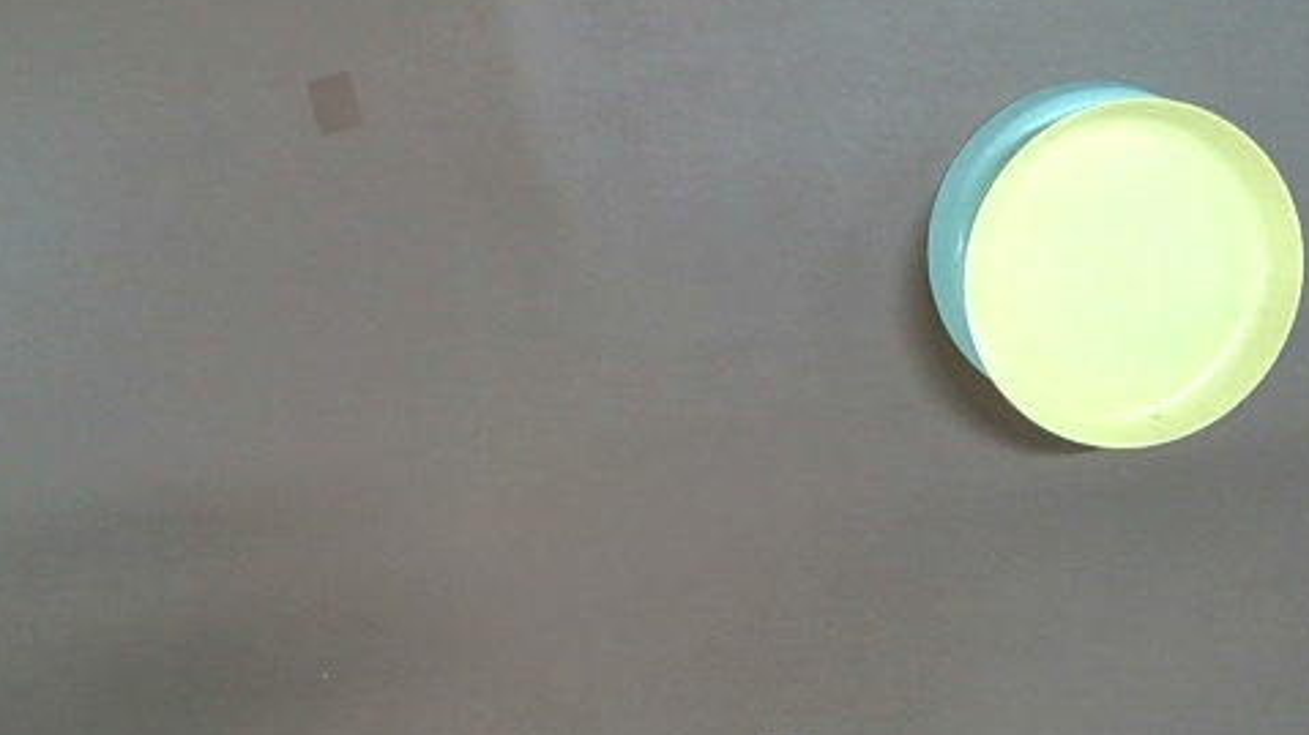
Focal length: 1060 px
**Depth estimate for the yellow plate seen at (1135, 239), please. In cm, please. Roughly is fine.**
57 cm

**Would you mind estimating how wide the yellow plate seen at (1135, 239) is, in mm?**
179 mm

